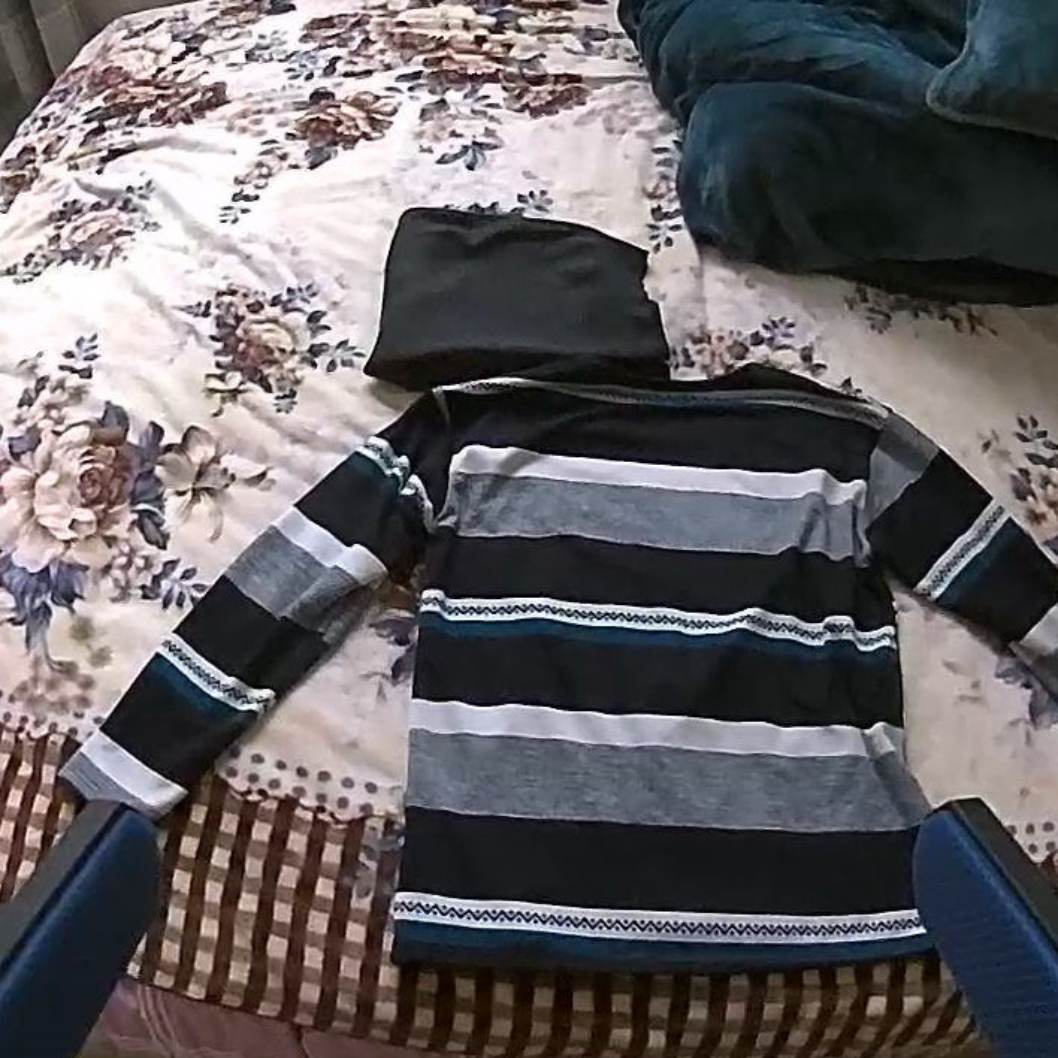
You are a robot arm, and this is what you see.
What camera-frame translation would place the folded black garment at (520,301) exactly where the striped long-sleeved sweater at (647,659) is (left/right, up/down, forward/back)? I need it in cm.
Right by 10.4 cm / down by 33.8 cm / back by 18.2 cm.
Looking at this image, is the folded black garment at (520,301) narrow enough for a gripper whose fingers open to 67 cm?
Yes.
